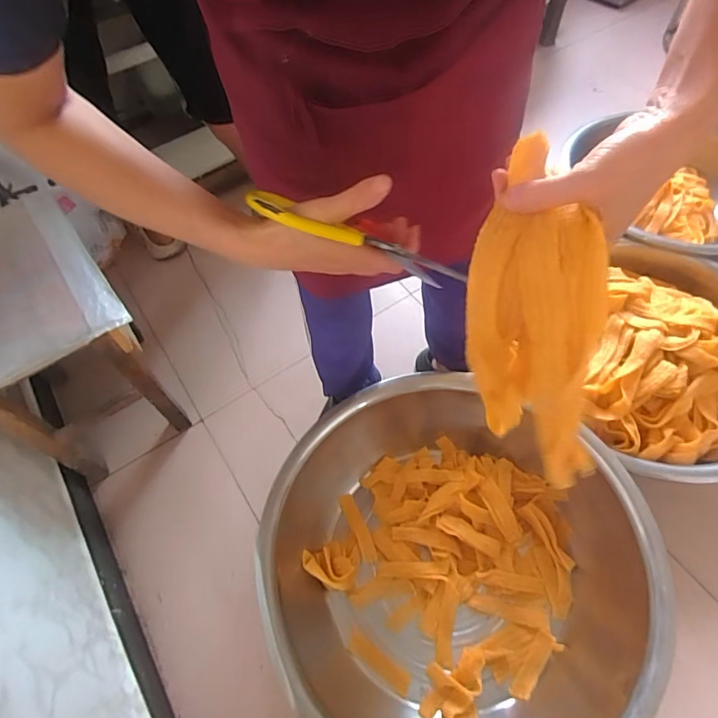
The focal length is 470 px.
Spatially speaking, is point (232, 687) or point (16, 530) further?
point (232, 687)

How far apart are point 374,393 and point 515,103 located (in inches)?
20.16

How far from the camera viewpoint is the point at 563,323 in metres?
0.30

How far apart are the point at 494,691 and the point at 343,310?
67.7cm

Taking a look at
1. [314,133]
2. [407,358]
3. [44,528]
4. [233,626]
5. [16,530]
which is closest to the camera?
[314,133]

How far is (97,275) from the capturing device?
2.434 ft

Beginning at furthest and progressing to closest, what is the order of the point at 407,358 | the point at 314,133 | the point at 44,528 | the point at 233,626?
the point at 407,358 → the point at 233,626 → the point at 44,528 → the point at 314,133

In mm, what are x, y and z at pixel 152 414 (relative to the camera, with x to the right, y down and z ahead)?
(-478, 128, 1078)

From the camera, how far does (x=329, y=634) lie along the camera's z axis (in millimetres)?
840

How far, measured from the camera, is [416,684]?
808mm

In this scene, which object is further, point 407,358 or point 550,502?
point 407,358

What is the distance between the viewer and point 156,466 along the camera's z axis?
1041 mm

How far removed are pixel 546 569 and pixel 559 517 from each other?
9.6 cm

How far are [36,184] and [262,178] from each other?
76.3 centimetres

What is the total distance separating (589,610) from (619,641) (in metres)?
0.07

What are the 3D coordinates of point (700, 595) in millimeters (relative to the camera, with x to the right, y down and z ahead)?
(619, 429, 843)

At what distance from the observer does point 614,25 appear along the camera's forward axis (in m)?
1.83

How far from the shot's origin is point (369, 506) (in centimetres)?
93.5

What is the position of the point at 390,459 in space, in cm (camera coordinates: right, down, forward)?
(6.7, 21.2, 97.6)

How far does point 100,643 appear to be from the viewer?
0.73m

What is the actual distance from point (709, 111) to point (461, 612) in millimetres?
824

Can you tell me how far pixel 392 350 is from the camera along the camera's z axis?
3.778 ft
